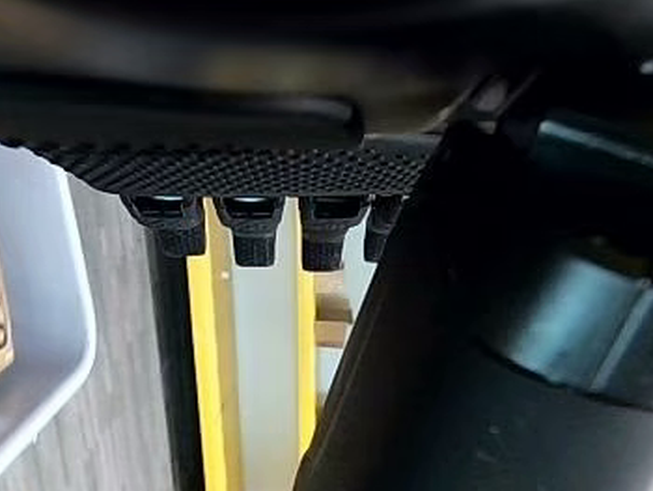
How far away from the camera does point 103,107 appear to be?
0.065 metres

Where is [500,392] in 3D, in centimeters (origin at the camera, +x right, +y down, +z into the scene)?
(1.9, 1.6, 6.2)

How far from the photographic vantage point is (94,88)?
63 mm

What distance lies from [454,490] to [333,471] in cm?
1.8

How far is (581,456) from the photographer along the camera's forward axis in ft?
0.205

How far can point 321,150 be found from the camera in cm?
7.4

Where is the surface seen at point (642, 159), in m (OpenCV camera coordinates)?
(0.029, -0.008, 0.055)

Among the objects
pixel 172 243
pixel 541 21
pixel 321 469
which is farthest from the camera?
pixel 172 243

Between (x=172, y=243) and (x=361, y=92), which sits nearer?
(x=361, y=92)

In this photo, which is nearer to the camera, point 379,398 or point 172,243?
point 379,398

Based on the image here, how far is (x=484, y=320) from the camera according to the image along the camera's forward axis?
62 millimetres

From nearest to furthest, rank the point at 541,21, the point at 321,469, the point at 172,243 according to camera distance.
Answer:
1. the point at 541,21
2. the point at 321,469
3. the point at 172,243

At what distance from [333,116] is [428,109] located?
0.033 ft

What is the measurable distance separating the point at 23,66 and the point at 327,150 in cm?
3.6

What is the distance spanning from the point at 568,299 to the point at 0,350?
51.3cm

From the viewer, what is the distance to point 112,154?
0.081m

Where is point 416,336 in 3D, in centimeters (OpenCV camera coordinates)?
(1.1, 1.1, 6.7)

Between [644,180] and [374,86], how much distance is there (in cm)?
2.7

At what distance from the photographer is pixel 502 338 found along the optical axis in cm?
6.1

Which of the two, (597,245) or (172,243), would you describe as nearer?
(597,245)

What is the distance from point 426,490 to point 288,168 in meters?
0.049

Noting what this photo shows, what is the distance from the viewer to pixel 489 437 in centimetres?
6.4

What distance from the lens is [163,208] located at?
0.113 m
